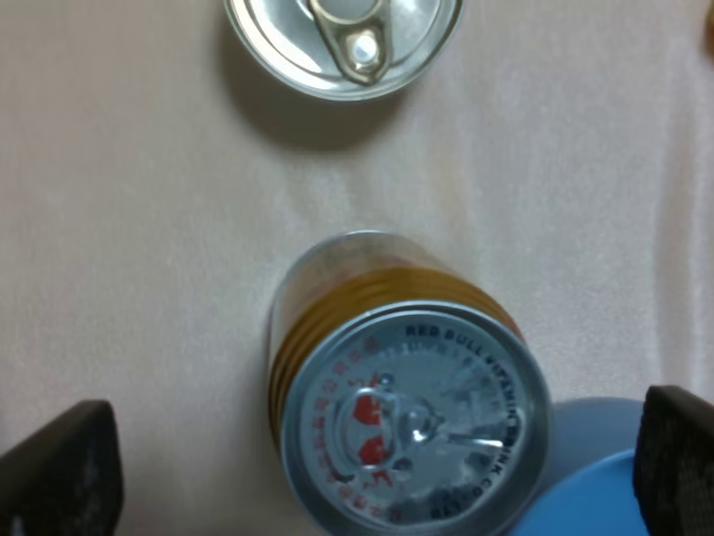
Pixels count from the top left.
The depth of the point at column 695, row 152 is 0.234 meters.
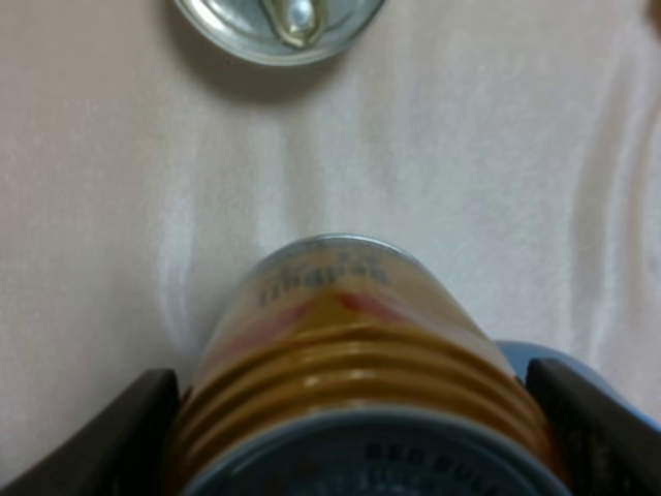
The depth of the point at column 609, row 283 is 0.245 meters.
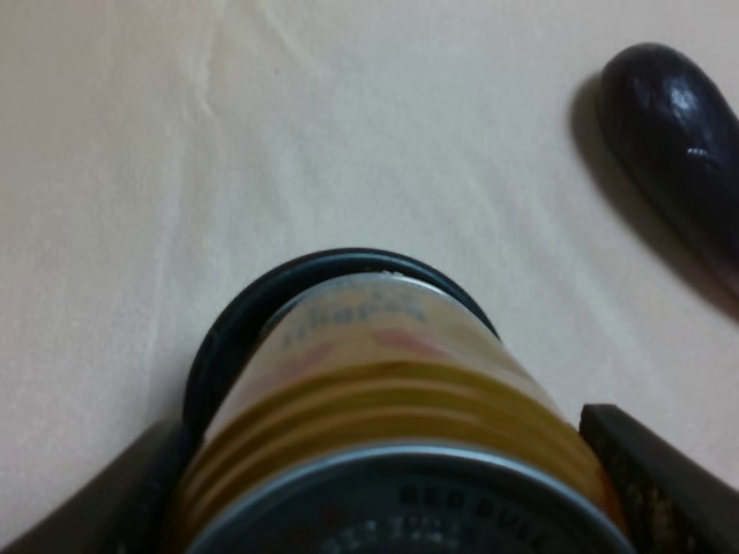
The depth of the point at column 597, row 115 is 0.291 meters.
